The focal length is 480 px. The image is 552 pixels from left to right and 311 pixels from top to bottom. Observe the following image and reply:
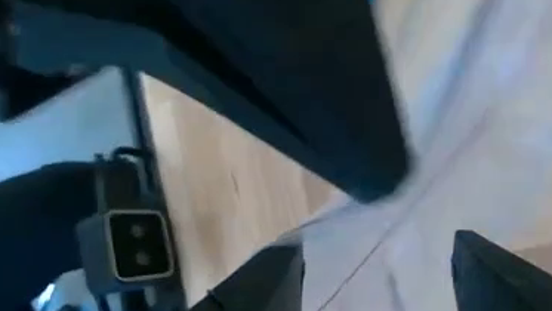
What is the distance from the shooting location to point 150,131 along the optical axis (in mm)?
354

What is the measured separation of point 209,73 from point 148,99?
0.28 metres

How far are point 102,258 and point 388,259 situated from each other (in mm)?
161

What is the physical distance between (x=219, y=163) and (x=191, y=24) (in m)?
0.23

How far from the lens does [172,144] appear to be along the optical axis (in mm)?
341

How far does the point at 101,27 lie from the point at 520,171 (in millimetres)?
201

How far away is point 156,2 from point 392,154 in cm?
5.0

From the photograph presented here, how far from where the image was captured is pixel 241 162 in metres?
0.31

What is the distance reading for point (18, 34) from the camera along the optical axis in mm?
102

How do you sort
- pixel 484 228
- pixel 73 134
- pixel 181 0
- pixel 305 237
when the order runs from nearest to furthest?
pixel 181 0 → pixel 484 228 → pixel 305 237 → pixel 73 134

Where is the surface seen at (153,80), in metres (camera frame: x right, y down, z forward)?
(-0.085, -0.053, 0.357)

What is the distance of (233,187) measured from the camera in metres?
0.31

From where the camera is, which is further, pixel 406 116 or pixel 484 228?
pixel 406 116

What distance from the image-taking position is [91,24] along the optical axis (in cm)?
9.3

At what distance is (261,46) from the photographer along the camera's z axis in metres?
0.08

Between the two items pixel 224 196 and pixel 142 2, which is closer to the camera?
pixel 142 2

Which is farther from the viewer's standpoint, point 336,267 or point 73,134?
point 73,134

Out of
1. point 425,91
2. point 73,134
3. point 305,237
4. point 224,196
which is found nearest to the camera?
point 425,91

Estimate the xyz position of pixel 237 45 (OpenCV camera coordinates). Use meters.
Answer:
(-0.006, -0.019, 0.085)

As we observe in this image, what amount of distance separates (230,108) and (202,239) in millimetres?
234

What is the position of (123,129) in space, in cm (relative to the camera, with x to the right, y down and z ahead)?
(-10.9, -1.8, 36.7)

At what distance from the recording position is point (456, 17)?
24.7 cm

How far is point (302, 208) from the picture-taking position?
0.927 ft
